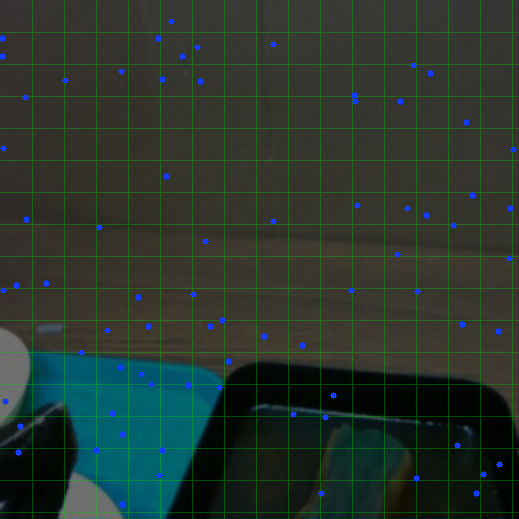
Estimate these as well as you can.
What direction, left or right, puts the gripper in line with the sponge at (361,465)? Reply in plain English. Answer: To reach the sponge at (361,465), the hand has to go right.
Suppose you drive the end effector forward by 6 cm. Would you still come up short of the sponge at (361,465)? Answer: Yep.
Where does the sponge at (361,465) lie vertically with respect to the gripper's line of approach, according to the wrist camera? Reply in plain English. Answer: In the gripper's frame, the sponge at (361,465) sits relative to its pointing line, up or down, at 14.4 cm down.
